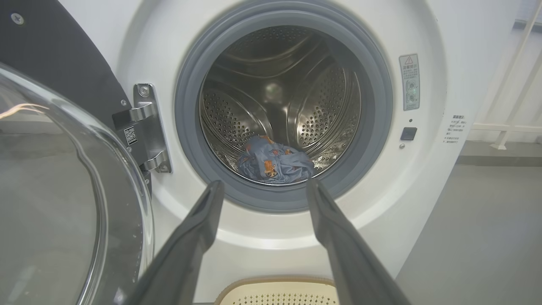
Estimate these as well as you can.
Query: Which one is less deep in the scene, the spot at pixel (377,234) or the spot at pixel (266,97)?
Result: The spot at pixel (377,234).
Query: I want to know how far the spot at pixel (388,128) is from the camera.
Result: ~32cm.
Query: How far is the spot at pixel (469,245) from where the picture was taken?
Result: ~65cm.
Query: How much farther into the scene does the spot at pixel (413,238) lie than the spot at pixel (166,163)?
Result: ~8cm.
Query: What's the 3D distance the spot at pixel (377,234) to the spot at pixel (388,128)?
Result: ~21cm.
Query: Please tell me the depth of the spot at pixel (462,225) as seen from the camera.
Result: ~74cm.
